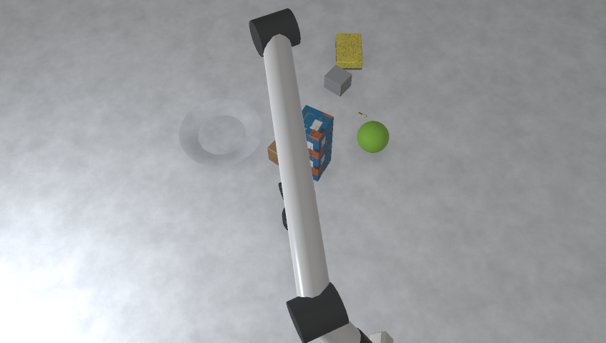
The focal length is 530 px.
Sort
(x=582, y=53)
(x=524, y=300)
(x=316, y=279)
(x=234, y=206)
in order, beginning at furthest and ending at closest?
(x=582, y=53), (x=234, y=206), (x=524, y=300), (x=316, y=279)

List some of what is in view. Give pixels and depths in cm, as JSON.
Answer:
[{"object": "sponge", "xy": [349, 51], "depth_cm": 147.9}, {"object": "block", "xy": [338, 80], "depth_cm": 140.8}]

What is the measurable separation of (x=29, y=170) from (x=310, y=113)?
73.4 centimetres

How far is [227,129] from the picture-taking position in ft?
4.54

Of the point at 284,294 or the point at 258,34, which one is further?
the point at 284,294

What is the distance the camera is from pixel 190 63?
4.943 ft

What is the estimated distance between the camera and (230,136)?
54.02 inches

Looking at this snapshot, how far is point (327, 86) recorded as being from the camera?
4.730 feet

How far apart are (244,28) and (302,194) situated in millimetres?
1003

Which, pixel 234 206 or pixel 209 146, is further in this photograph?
pixel 209 146

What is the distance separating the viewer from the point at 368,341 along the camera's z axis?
27.63 inches

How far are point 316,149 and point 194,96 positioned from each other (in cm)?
44.9

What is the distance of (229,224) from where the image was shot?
124.7 cm

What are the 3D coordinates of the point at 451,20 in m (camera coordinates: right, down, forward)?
(0.446, -0.454, 1.583)

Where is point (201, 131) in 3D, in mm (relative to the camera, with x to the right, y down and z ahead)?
(-265, -104, 1380)

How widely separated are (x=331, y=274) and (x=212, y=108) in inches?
21.70

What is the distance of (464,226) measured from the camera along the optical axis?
1.24 m

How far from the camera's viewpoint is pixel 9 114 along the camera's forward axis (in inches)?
55.97
